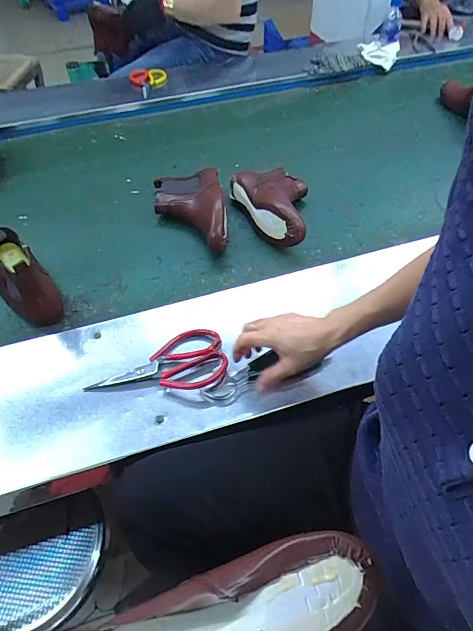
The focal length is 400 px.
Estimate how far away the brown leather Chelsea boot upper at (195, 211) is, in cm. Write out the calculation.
Opposite edges: (214, 168), (214, 254)
Actual size ≈ 17.9 cm
Size in the image = 254 - 168 = 86 px
Depth = focal length · actual size / size in the image = 400 · 17.9 / 86 = 83.3 cm
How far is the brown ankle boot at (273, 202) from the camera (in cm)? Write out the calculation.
Opposite edges: (281, 167), (281, 247)
Actual size ≈ 16.6 cm
Size in the image = 247 - 167 = 80 px
Depth = focal length · actual size / size in the image = 400 · 16.6 / 80 = 83.0 cm
